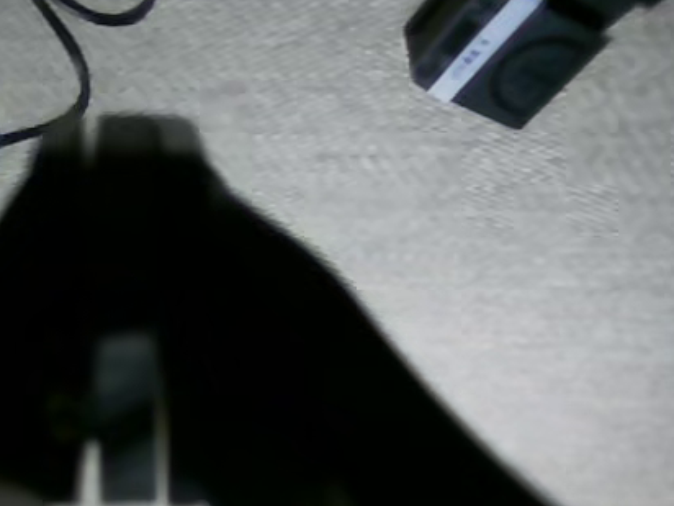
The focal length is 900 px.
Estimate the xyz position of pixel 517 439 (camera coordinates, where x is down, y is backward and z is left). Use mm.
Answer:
(195, -1000, -180)

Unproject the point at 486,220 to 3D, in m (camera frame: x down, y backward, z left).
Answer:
(-0.028, -0.803, -0.120)

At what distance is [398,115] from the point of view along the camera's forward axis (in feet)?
2.395

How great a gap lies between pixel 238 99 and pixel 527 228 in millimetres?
274

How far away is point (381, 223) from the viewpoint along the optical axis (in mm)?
801

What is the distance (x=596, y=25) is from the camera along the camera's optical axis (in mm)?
640

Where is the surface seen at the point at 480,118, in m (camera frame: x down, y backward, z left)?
(-0.105, -0.738, -0.105)

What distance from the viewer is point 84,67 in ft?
2.222

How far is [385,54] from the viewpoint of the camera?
69.3cm

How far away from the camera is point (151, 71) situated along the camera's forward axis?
2.253 ft

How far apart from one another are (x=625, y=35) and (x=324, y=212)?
10.32 inches

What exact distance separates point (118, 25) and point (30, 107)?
107 millimetres

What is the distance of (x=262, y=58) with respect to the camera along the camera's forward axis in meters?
0.688

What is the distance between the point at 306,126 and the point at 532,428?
0.440 m

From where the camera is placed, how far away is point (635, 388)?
948mm

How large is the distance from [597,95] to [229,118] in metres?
0.278

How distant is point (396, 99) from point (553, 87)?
114 mm

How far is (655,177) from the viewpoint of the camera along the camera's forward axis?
78.3cm
